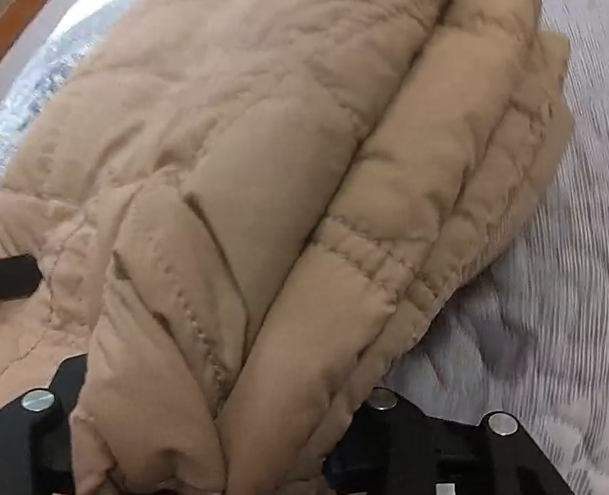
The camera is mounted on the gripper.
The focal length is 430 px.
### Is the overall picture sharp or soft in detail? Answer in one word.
Soft

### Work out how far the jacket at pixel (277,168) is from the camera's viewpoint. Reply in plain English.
The jacket at pixel (277,168) sits 0.084 metres from the camera.

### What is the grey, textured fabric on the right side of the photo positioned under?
The tan quilted item

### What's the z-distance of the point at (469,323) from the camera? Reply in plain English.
From the viewpoint of this photo, the point at (469,323) is 0.158 metres away.

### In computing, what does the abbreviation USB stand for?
Universal Serial Bus

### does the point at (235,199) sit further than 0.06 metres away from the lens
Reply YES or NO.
YES

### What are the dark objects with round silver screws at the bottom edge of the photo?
They are the black fingers or jaws of the gripper.

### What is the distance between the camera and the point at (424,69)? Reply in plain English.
The point at (424,69) lies at roughly 0.097 metres from the camera.

